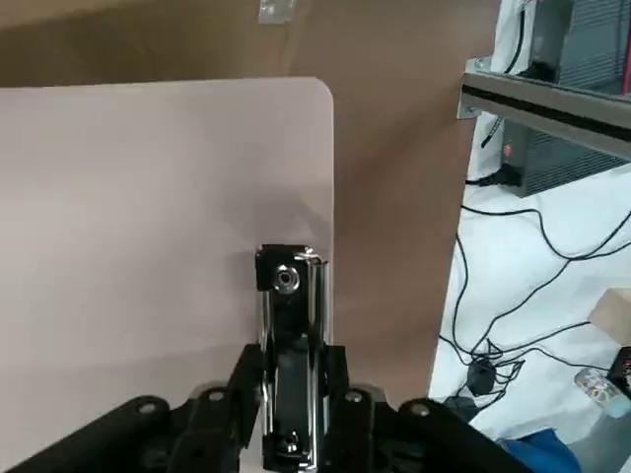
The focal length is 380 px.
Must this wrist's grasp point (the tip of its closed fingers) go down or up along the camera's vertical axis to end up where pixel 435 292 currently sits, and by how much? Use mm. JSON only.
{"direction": "down", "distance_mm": 42}

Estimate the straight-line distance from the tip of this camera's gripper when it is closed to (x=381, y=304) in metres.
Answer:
0.531

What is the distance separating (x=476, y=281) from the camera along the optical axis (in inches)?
28.67

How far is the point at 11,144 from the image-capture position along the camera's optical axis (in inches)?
5.81

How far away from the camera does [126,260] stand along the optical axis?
0.513 ft

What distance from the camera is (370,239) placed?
0.591 m

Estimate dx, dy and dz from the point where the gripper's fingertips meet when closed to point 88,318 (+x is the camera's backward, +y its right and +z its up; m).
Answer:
(-0.006, -0.089, 0.018)

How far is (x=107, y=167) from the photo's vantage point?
0.148 meters

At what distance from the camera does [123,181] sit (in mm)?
150

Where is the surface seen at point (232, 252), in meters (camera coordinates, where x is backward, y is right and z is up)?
(-0.154, -0.034, -0.004)

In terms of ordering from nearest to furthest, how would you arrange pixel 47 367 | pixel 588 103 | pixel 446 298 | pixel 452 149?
pixel 47 367, pixel 588 103, pixel 452 149, pixel 446 298

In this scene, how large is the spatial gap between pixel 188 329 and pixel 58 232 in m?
0.066

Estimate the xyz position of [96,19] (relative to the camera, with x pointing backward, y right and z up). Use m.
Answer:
(-0.356, -0.208, 0.209)

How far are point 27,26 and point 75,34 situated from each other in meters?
0.036

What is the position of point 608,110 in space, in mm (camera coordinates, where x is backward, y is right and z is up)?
(-327, 252, 113)

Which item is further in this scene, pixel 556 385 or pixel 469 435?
pixel 556 385

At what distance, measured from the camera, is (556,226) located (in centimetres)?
71.8

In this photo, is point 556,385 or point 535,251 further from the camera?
point 556,385

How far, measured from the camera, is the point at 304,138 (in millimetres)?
143

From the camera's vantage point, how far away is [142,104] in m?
0.142

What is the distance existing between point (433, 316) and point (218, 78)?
56.3 cm

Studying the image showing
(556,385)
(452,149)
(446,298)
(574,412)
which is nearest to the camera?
(452,149)

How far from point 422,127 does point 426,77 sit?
0.065m

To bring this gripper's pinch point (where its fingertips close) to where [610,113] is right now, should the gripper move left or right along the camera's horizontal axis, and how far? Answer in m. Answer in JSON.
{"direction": "right", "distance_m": 0.260}

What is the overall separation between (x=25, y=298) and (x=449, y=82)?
0.509 metres

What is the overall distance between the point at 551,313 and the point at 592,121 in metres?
0.658

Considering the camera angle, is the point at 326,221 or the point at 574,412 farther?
the point at 574,412
